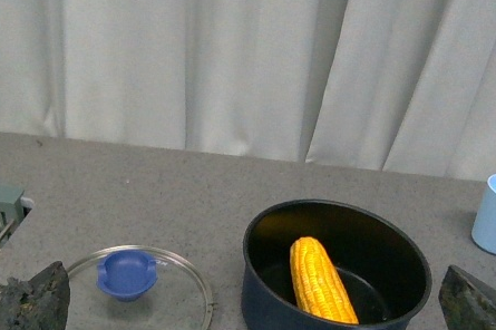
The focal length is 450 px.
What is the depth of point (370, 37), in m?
0.598
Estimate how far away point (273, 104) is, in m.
0.672
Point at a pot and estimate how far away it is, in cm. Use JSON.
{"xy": [385, 273], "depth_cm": 46.6}
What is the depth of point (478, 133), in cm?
67.8
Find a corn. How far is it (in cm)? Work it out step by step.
Pixel: (320, 293)
Edges: (296, 294), (338, 276)
Size in the image = √((338 - 296)² + (294 - 276)²) = 46 px
Real size ≈ 4.5 cm
Distance from the camera = focal length × real size / size in the image = 450 × 4.5 / 46 = 44.0 cm
